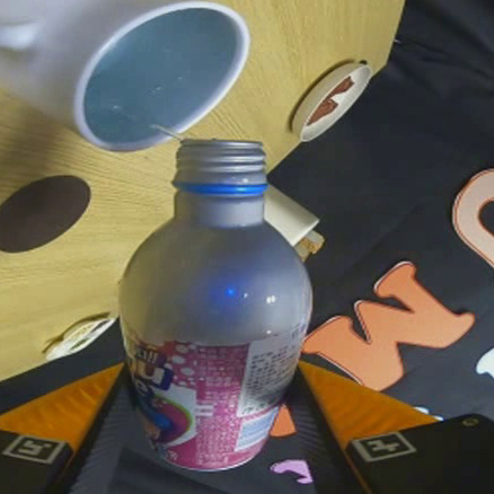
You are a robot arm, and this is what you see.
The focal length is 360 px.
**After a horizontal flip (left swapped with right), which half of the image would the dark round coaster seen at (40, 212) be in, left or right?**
right

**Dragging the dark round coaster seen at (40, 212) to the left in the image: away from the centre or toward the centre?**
away from the centre

